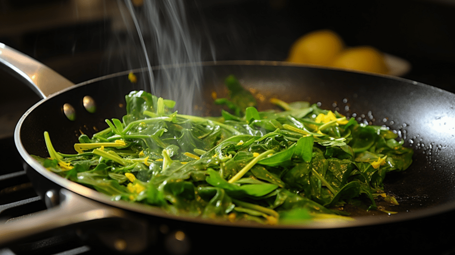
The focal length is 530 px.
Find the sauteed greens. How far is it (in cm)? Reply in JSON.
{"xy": [236, 160], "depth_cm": 32.2}
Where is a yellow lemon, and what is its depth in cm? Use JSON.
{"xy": [362, 60], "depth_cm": 55.8}
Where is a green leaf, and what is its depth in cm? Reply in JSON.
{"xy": [238, 188], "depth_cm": 28.8}
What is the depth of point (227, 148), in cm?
33.9
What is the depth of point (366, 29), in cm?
70.4
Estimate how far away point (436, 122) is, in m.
0.39
